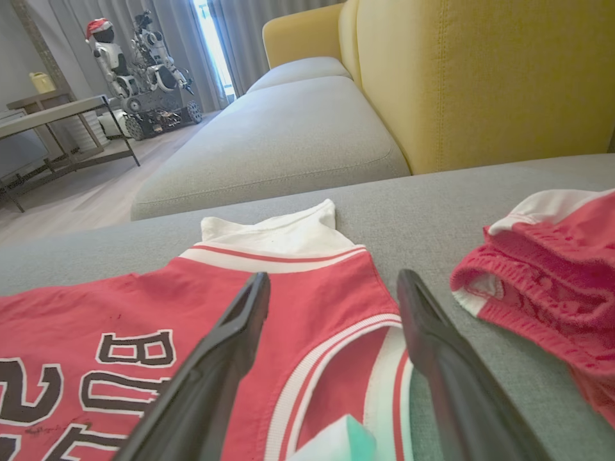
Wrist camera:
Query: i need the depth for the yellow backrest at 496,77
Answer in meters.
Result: 0.434 meters
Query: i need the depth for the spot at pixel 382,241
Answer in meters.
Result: 0.260 meters
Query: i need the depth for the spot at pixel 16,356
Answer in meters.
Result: 0.225 meters
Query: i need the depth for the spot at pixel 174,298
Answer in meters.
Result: 0.242 meters
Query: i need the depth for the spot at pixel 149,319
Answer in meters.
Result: 0.228 meters
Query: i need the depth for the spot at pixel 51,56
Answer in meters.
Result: 2.942 meters
